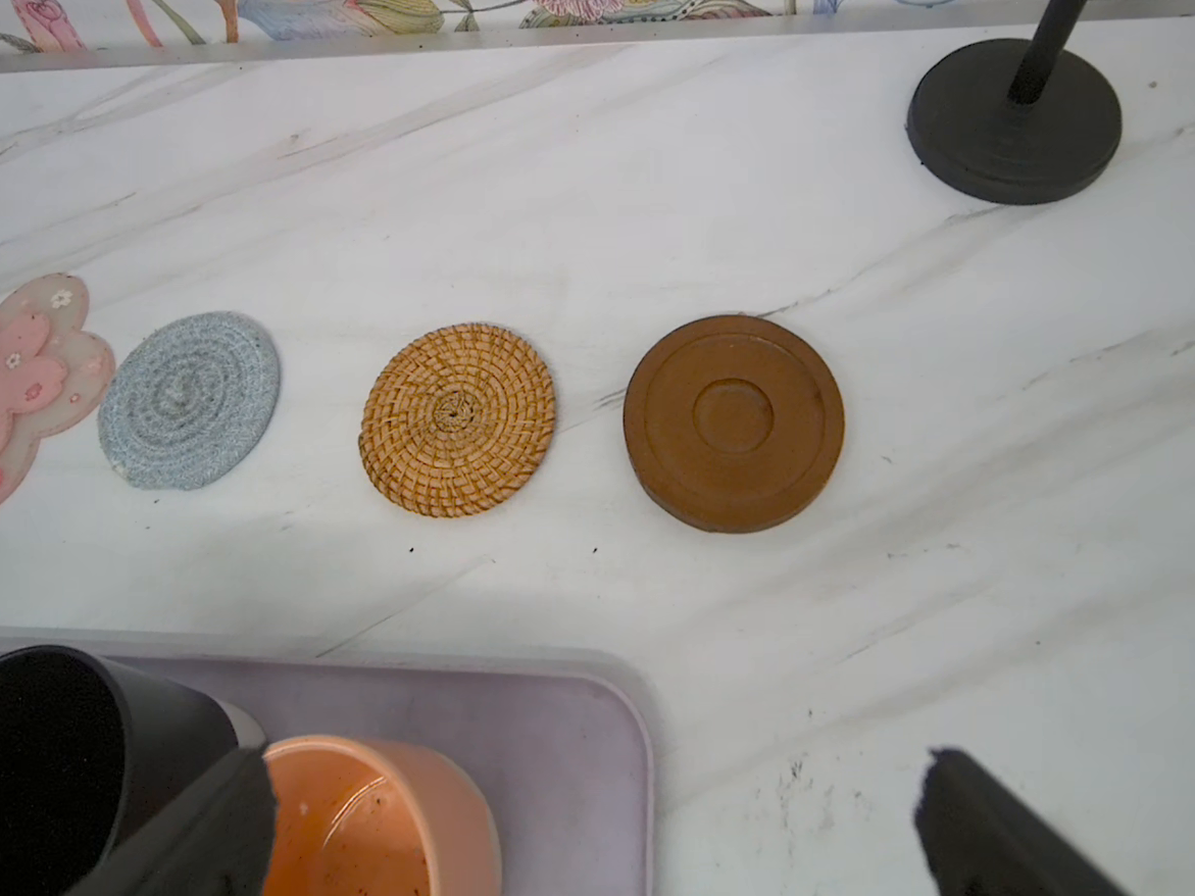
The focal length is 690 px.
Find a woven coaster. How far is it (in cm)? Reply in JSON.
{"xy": [192, 396], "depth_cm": 39.4}
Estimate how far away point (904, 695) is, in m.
0.29
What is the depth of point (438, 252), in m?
0.42
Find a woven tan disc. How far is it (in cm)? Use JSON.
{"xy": [457, 426], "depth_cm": 36.5}
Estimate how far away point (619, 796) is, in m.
0.28
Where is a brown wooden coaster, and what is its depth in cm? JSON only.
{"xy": [730, 400], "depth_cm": 35.1}
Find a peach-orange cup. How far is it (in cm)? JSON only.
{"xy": [383, 885], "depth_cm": 27.5}
